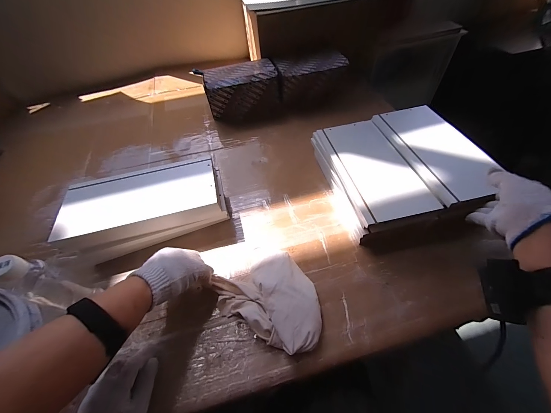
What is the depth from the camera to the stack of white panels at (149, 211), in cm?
52.4
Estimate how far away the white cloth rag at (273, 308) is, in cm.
41.8
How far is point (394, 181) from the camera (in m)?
0.503
